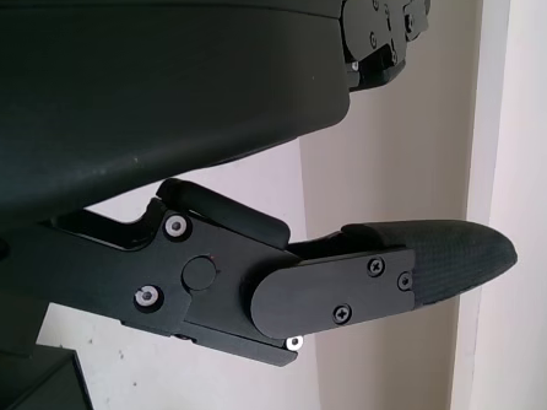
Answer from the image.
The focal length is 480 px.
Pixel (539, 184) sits 20.0 inches from the camera.
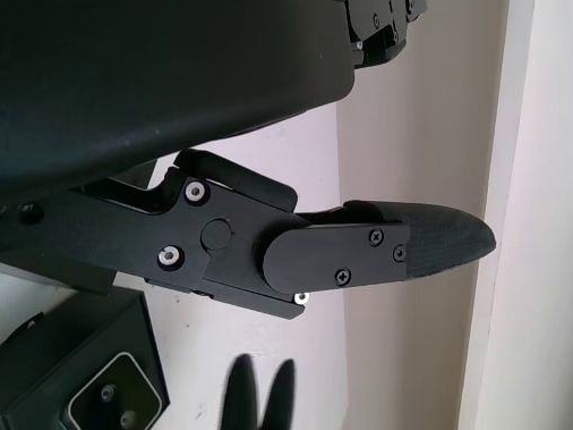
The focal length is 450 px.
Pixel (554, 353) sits 24.8 inches from the camera.
